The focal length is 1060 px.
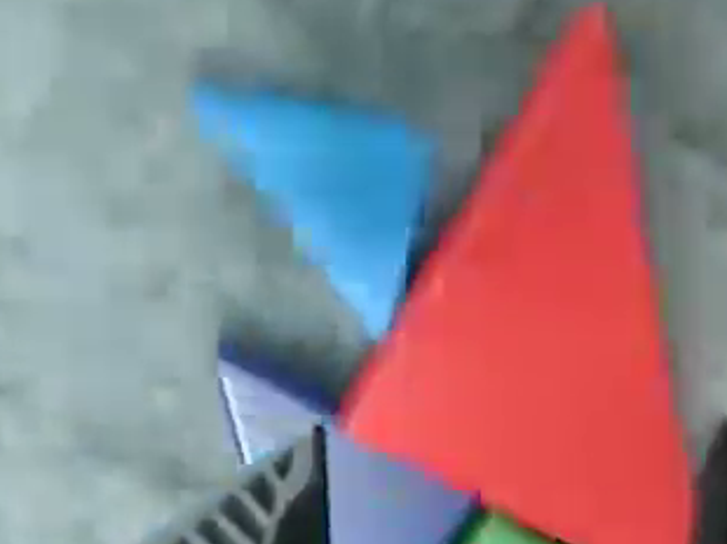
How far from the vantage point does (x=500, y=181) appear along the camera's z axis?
146 mm

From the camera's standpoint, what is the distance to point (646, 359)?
0.496ft

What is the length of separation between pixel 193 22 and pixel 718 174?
3.02 inches

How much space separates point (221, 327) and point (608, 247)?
2.34 inches

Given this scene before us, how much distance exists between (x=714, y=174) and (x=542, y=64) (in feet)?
0.095

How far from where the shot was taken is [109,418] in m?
0.170

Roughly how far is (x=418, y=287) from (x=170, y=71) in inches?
1.83

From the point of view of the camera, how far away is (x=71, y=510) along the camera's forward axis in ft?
0.574

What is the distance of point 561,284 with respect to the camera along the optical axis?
0.149 meters

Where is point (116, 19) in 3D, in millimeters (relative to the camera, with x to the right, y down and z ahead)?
(-34, -35, 154)

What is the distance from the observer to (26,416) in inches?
6.75

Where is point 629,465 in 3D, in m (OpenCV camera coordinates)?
(0.040, 0.029, 0.156)

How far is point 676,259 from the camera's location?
0.500 ft

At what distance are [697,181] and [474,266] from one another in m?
0.034

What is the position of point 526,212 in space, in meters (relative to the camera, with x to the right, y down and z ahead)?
(0.023, -0.008, 0.147)

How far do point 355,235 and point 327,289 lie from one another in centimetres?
1.2

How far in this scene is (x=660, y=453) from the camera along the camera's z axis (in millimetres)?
155

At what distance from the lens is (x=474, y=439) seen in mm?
157
